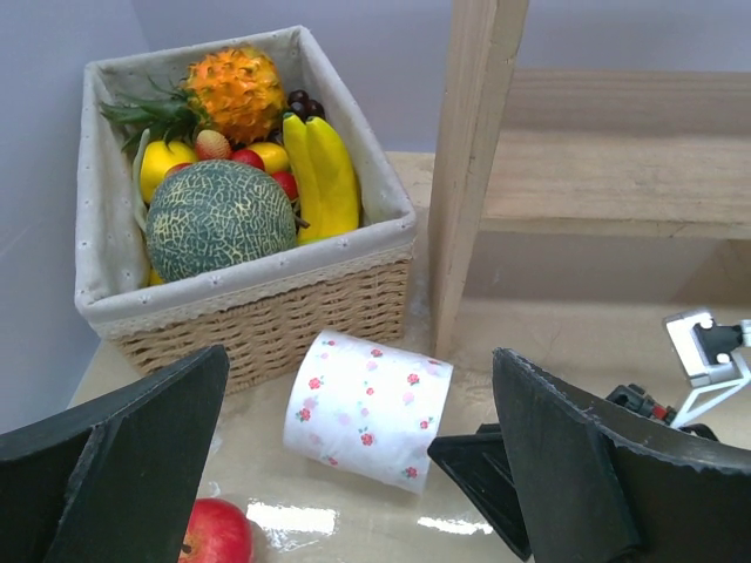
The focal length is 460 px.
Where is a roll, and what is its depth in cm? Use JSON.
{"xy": [366, 399], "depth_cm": 34.4}
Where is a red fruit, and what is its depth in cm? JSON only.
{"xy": [212, 146], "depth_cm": 46.5}
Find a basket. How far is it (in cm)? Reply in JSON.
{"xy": [264, 307], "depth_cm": 37.2}
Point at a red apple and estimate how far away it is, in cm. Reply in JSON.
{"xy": [217, 534], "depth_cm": 32.3}
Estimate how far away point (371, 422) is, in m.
0.340
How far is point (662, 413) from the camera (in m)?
0.232
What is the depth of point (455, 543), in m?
0.376
